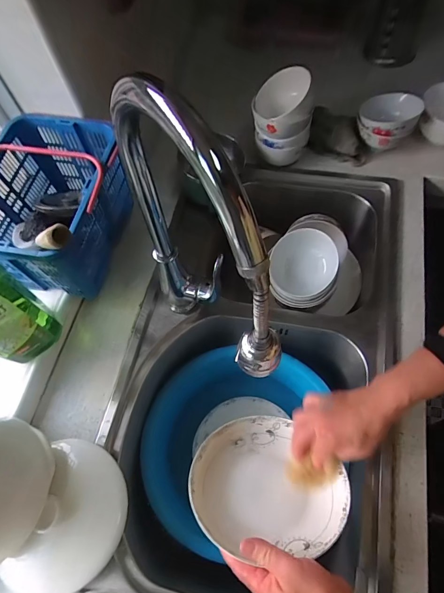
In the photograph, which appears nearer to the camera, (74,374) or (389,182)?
(74,374)

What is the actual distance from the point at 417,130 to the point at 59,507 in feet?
2.935

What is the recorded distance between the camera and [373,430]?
14.32 inches

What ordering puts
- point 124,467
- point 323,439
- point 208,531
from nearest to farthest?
point 208,531
point 323,439
point 124,467

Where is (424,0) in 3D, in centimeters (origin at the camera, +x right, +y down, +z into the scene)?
(47.0, -66.6, 86.3)

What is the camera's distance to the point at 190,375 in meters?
0.590

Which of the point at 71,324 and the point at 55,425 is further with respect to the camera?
the point at 71,324

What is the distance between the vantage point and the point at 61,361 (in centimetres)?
55.7

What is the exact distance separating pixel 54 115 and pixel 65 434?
1.608 ft

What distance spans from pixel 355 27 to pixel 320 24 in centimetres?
8.3

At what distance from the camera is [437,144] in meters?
0.727

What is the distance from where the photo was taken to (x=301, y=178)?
0.727 meters

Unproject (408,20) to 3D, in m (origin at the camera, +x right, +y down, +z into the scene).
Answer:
(0.430, -0.618, 0.856)

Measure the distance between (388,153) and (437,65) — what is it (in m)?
0.437

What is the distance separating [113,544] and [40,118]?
62.3 cm

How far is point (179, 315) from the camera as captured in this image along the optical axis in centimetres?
59.2

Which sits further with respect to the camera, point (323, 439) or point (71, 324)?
point (71, 324)

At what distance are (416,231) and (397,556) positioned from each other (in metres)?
0.540

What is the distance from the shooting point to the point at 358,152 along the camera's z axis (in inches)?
28.51

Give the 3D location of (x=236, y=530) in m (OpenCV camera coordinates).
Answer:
(0.017, 0.276, 0.362)

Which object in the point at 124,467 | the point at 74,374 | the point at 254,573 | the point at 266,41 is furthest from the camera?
the point at 266,41

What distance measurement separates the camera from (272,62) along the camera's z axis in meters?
0.910

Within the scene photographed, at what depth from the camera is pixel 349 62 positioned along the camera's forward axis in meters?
0.925
